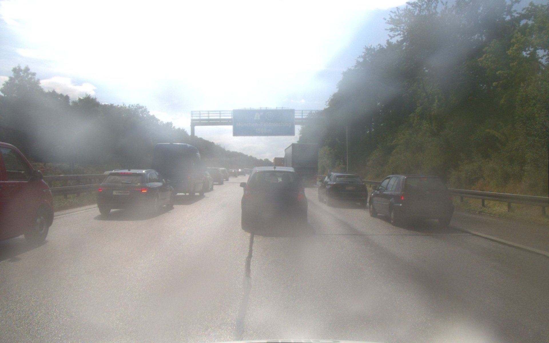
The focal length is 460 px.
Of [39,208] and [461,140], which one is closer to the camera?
[39,208]

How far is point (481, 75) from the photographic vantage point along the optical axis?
30.7 metres

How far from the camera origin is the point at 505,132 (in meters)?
27.0

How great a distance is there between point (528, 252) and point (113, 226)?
9719mm

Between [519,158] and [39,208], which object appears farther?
[519,158]

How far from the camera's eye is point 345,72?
60.3 meters

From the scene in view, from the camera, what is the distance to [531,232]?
11777 mm

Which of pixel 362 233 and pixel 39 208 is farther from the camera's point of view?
pixel 362 233

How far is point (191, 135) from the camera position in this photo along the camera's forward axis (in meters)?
59.5

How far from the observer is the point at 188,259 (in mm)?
7787

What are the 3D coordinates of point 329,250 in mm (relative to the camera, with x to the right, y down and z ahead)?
(967, 1499, 8848)

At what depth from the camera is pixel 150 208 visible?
47.4ft

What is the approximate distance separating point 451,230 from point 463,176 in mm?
17307

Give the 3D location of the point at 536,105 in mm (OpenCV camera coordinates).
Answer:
(11820, -2760, 21201)

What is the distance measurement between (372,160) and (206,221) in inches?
1776

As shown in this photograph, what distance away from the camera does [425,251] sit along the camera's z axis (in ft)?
29.1

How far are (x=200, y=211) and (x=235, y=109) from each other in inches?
1717

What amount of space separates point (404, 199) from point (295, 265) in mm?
5913

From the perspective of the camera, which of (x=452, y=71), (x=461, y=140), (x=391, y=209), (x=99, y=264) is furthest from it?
(x=452, y=71)

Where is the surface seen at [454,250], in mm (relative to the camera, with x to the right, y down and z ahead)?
(3421, 1515, 8998)

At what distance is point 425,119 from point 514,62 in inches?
831

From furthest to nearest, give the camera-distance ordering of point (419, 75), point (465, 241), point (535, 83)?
point (419, 75), point (535, 83), point (465, 241)

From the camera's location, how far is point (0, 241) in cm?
784
